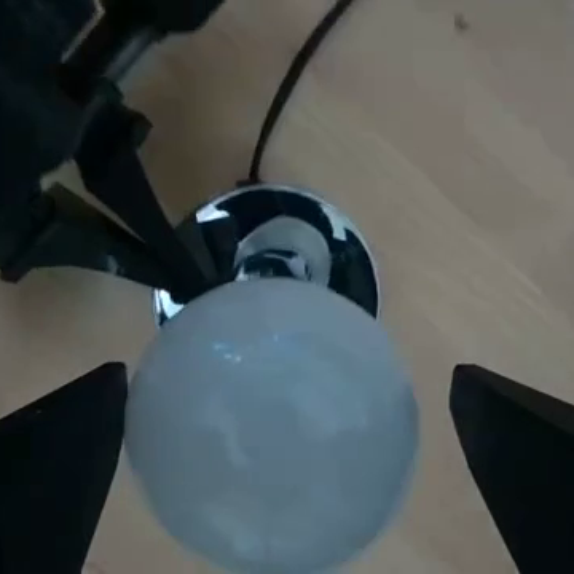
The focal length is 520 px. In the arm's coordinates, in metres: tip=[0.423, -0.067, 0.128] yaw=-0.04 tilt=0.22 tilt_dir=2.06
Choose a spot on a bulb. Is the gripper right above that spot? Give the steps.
Bulb: pixel (271, 431)
Going straight down, the gripper lands at: (288, 378)
Error right in the image ~ -0.003 m
Error up in the image ~ -0.006 m
Image right, in the arm's axes = (cos(yaw), sin(yaw)) = (cos(-0.04), sin(-0.04)) = (0.999, -0.040)
Image up, in the arm's axes = (-sin(yaw), cos(yaw)) = (0.040, 0.999)
Move = error right * image right + error up * image up = -0.003 * (0.999, -0.040) + (-0.006) * (0.040, 0.999) = (-0.003, -0.006) m
Goal = tip + move = (0.423, -0.067) + (-0.003, -0.006) = (0.420, -0.073) m
Distance to move = sqrt((-0.003)**2 + (-0.006)**2) = 0.007 m
Lined up (within 0.02 m)? 0.007 < 0.02, so yes
